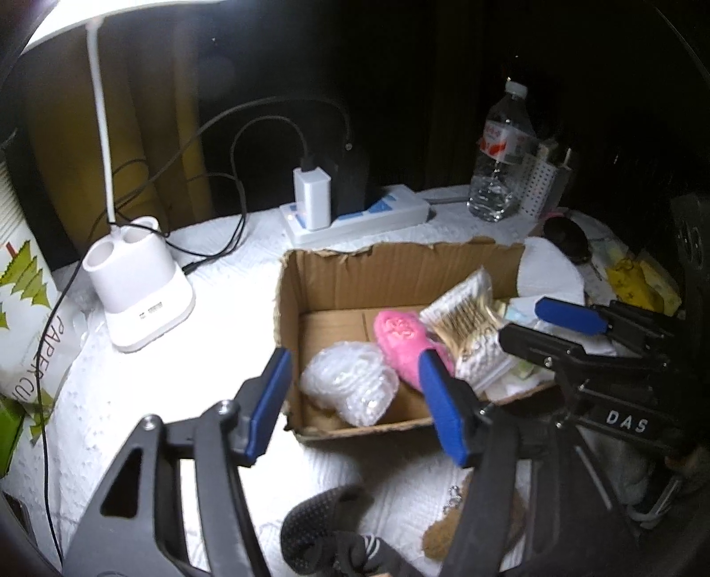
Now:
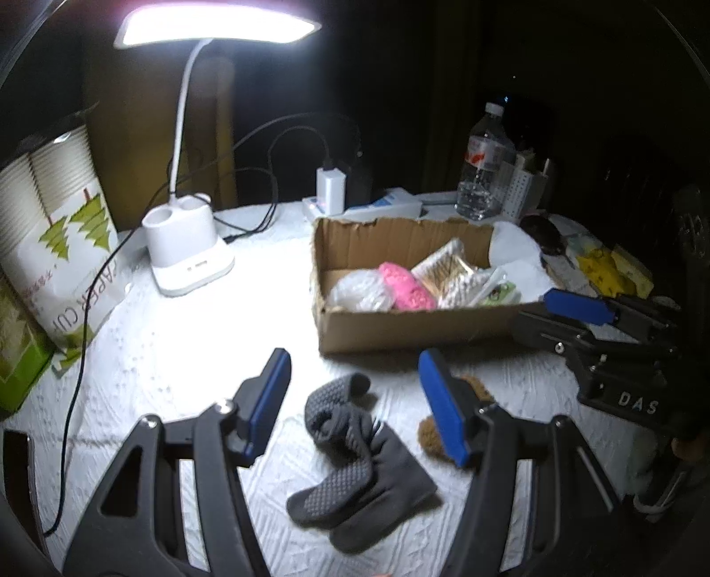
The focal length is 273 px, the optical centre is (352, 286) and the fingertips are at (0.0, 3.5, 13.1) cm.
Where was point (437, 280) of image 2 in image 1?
[456, 334]
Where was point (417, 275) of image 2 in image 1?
[428, 321]
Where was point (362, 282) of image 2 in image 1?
[350, 368]
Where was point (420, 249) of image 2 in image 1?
[433, 279]
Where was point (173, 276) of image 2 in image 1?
[124, 327]
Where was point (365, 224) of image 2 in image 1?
[356, 254]
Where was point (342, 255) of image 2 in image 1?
[327, 296]
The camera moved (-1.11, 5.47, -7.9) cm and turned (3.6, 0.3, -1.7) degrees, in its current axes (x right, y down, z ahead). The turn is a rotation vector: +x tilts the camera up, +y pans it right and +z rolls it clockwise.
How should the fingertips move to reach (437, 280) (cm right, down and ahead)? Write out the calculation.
Match in image 1: (456, 334)
Lens distortion: small
Corrected for the turn = (456, 334) rotated by (-3.6, -0.3, 1.7) degrees = (454, 355)
Shift in y = 355 − 280 = 75 px
Pixels from centre = 355 − 286 = 69 px
Depth = (focal length × move down − pixels from centre × move ahead) ÷ shift = (273 × 5.47 − 69 × (-7.9)) ÷ 75 = (1493.31 − (-545.1)) ÷ 75 = 2038.41 ÷ 75 = 27.2 cm
Right of the camera ≈ 8.7 cm
Down from the camera ≈ -0.6 cm
From the fingertips = (right, down, depth) − fingertips = (8.7, -0.6, 27.2) − (0.0, 3.5, 13.1) = (8.7, -4.1, 14.1) cm
Would closing now pinch that exact spot? no
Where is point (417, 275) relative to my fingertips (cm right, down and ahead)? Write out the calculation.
Match in image 1: (428, 321)
Lens distortion: small
Corrected for the turn = (428, 321) rotated by (-3.6, -0.3, 1.7) degrees = (426, 341)
Shift in y = 341 − 275 = 66 px
Pixels from centre = 341 − 286 = 55 px
Depth = (focal length × move down − pixels from centre × move ahead) ÷ shift = (273 × 5.47 − 55 × (-7.9)) ÷ 66 = (1493.31 − (-434.5)) ÷ 66 = 1927.81 ÷ 66 = 29.2 cm
Right of the camera ≈ 7.1 cm
Down from the camera ≈ -1.1 cm
From the fingertips = (right, down, depth) − fingertips = (7.1, -1.1, 29.2) − (0.0, 3.5, 13.1) = (7.1, -4.6, 16.1) cm
Would closing now pinch that exact spot? no
